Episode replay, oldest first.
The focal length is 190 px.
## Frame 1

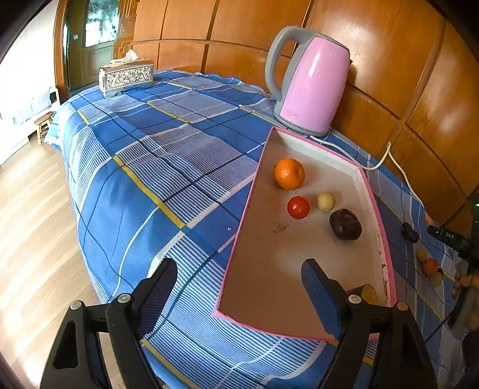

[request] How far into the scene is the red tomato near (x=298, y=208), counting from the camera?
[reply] 0.194 m
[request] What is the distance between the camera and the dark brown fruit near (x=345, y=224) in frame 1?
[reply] 0.189 m
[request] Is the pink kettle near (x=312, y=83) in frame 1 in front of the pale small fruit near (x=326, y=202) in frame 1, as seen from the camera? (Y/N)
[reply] N
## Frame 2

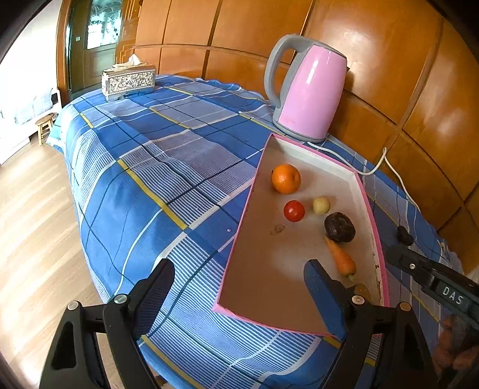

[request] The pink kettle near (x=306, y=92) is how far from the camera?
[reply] 0.338 m
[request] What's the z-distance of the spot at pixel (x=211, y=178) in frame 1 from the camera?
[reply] 0.225 m
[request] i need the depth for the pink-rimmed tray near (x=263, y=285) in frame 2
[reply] 0.156 m
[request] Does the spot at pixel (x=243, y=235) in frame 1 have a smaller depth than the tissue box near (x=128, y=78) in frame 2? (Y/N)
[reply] Y
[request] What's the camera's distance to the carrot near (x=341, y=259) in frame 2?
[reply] 0.175 m
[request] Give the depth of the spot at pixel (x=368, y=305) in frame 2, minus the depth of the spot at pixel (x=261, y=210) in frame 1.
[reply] -0.147 m
